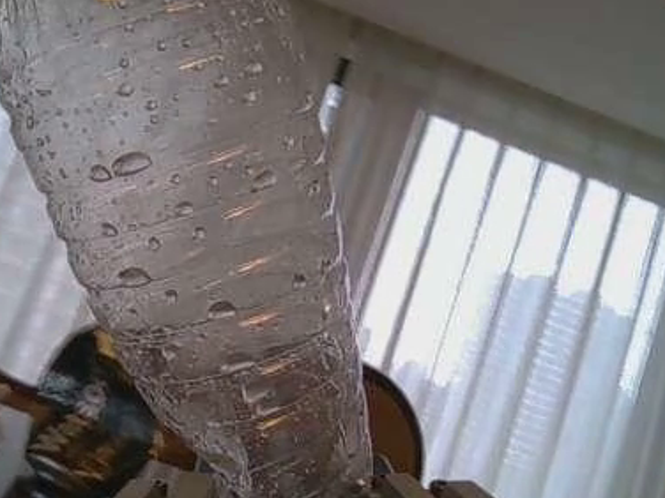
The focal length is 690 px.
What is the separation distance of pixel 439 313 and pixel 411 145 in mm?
579

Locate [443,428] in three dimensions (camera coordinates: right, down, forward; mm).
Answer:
(360, 588, 2268)

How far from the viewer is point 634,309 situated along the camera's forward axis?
246.4 cm

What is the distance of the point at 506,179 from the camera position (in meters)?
2.481

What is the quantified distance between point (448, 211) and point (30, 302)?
1407 millimetres

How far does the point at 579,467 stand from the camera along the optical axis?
91.81 inches

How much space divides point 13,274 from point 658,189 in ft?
7.267

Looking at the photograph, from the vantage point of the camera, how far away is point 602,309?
2.449m

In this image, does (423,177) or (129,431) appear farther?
(423,177)

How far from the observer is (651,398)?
7.903 ft

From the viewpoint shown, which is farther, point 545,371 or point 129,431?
point 545,371

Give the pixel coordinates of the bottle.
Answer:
[184, 219]

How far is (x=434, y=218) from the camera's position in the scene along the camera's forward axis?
2402 millimetres

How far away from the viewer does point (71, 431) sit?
38.5cm

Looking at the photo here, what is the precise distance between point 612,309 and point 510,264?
38.7cm

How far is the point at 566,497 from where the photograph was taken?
2305 millimetres

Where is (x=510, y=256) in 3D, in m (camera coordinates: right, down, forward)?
(0.597, 0.031, 2.426)
